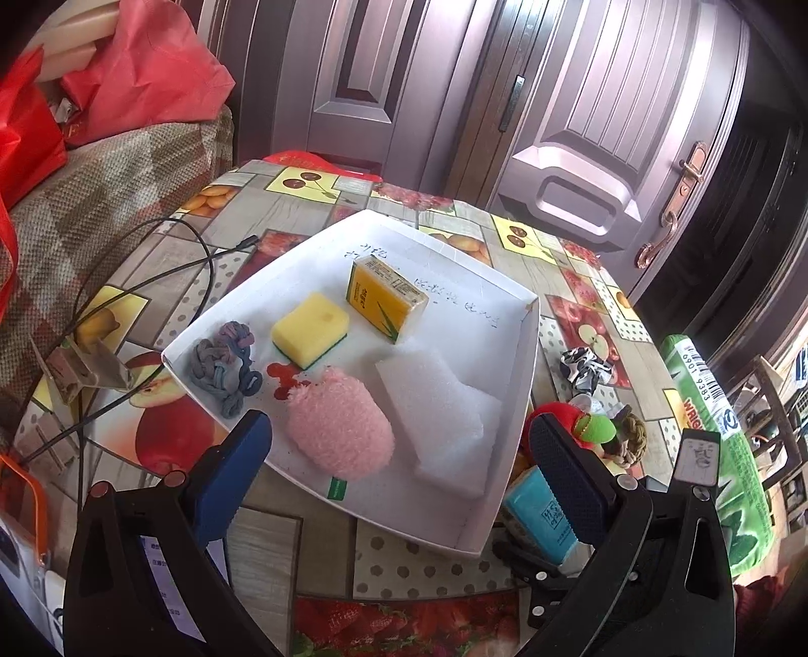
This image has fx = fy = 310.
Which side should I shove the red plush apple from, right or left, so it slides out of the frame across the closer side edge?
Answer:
left
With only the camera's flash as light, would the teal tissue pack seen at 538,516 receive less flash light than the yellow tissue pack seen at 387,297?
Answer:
no
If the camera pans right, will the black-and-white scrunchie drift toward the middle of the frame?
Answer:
yes
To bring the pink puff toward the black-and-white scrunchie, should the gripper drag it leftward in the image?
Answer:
no
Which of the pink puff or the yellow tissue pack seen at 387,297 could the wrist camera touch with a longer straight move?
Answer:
the yellow tissue pack
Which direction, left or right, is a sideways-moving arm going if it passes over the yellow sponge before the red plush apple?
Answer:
right
